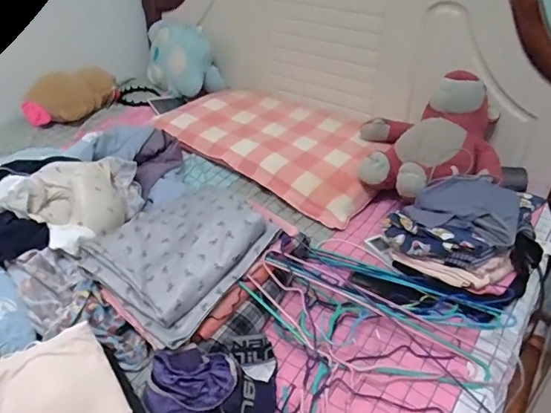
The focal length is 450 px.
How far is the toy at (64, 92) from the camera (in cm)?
143.2
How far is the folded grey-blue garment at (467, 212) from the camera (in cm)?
84.3
